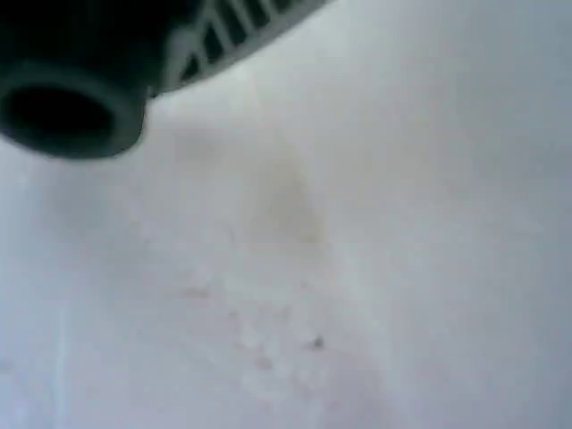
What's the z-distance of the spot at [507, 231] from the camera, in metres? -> 0.157 metres
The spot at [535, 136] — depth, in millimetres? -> 144 millimetres
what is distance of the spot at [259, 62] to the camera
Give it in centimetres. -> 14.8 centimetres
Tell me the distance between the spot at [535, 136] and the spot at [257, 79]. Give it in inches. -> 4.0 inches
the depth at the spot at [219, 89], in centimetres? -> 15.2 centimetres
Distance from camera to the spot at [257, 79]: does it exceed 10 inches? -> No
